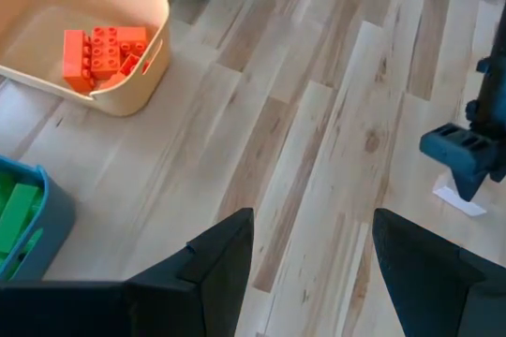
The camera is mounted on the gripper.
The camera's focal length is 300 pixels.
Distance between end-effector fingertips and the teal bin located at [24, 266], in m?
About 0.296 m.
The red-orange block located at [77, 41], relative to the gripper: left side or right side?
I'm going with left.
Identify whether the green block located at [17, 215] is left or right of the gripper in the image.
Left, I think.
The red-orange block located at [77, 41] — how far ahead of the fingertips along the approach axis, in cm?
28.4 cm or so.
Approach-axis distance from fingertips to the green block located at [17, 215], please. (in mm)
Approx. 155 mm.
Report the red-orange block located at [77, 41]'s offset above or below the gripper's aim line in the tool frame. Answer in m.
Move the gripper 0.078 m up.
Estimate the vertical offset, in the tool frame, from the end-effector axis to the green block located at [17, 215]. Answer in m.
Go 0.081 m down.
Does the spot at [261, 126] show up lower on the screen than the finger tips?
No.
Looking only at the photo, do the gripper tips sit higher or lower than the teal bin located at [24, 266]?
The gripper tips are higher in the photo.
